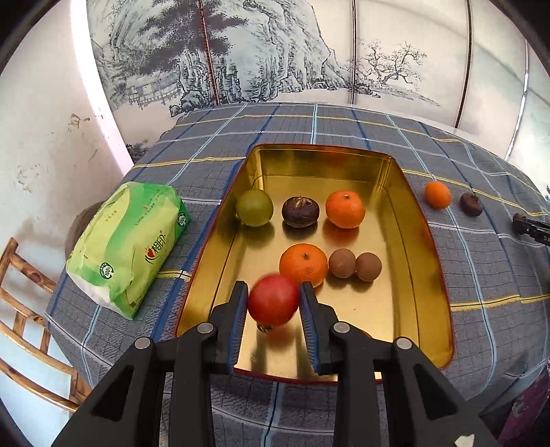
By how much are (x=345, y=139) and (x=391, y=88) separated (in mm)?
503

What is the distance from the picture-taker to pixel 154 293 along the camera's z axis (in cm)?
17.2

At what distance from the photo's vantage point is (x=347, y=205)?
190 mm

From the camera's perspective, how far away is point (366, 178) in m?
0.253

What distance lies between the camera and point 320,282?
0.159m

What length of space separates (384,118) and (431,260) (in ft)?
1.602

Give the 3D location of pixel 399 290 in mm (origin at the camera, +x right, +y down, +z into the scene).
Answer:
(114, 51, 163)

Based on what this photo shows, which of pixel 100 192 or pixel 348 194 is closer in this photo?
pixel 348 194

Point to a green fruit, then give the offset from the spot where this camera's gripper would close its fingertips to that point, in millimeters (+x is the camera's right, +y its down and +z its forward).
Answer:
(254, 207), offset (-17, -60, 69)

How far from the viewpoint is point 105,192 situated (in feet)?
2.433

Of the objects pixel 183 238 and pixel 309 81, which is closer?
pixel 183 238

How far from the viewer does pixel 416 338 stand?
0.428 feet

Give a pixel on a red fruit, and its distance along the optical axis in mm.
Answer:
(273, 299), 99 mm

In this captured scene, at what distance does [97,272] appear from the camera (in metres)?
0.141

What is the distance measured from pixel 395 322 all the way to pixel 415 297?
0.100 feet

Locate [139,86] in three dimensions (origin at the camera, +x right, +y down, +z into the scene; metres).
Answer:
(-0.516, -0.568, 0.543)

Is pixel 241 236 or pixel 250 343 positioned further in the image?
pixel 241 236

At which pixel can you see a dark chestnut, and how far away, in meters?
(300,211), 0.204 meters

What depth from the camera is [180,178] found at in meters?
0.300

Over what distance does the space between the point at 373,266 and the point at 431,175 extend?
24.9cm
